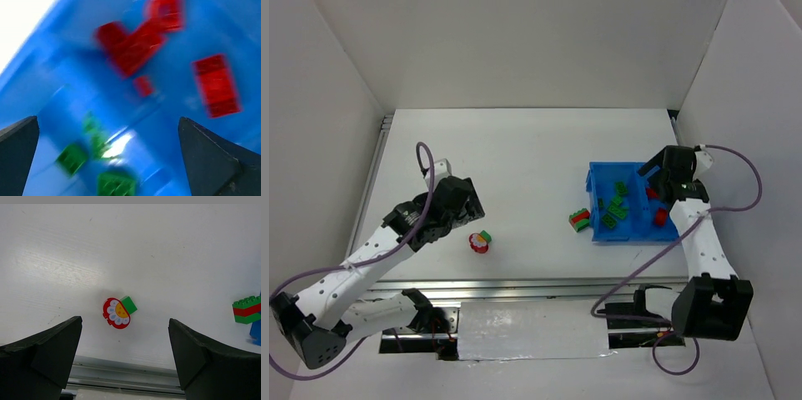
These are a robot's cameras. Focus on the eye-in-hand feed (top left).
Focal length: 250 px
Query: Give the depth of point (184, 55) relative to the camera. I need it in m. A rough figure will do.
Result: About 0.29 metres.
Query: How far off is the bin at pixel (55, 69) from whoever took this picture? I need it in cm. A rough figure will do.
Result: Maybe 22 centimetres.
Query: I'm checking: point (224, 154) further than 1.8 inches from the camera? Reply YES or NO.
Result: YES
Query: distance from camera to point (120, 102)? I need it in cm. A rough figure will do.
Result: That's 23 centimetres.
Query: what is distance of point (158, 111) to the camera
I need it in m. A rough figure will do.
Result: Somewhere near 0.30 metres.
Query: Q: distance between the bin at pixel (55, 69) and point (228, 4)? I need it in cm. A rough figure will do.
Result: I get 18 centimetres.
